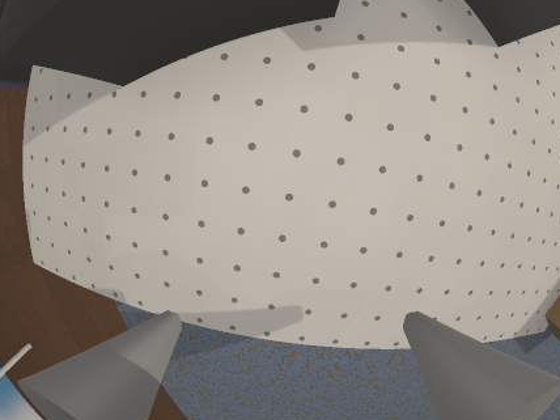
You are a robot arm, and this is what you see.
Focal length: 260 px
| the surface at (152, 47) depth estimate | 77 millimetres |
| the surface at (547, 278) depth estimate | 113 millimetres |
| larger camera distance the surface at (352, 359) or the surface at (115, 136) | the surface at (352, 359) |
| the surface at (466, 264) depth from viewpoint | 113 millimetres |
